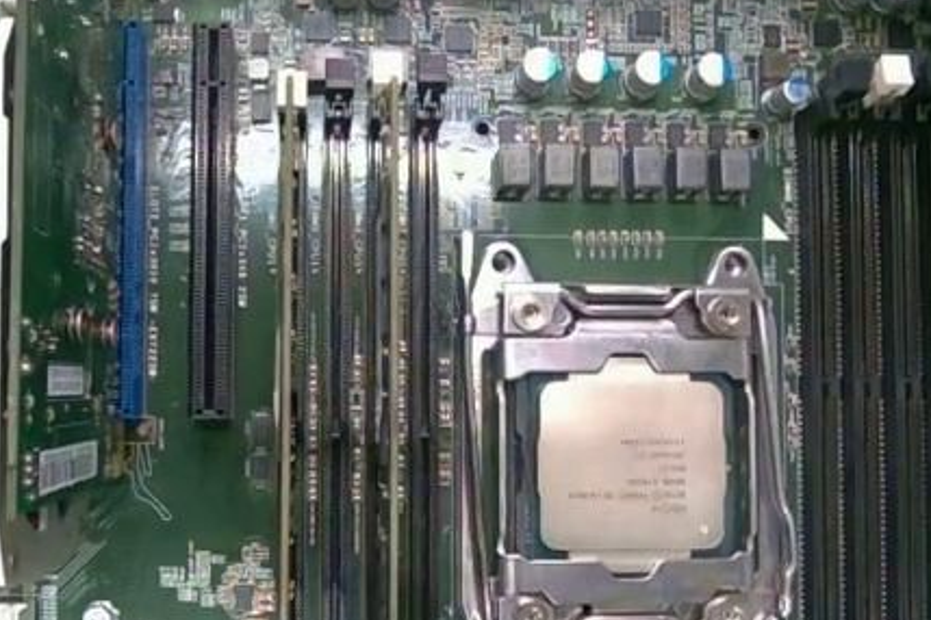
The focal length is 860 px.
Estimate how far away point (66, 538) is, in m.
0.16
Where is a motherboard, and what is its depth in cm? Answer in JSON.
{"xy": [241, 276], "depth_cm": 20.1}
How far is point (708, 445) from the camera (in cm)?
19.7
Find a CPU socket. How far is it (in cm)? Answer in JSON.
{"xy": [623, 510], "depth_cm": 19.5}
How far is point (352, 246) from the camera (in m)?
0.20
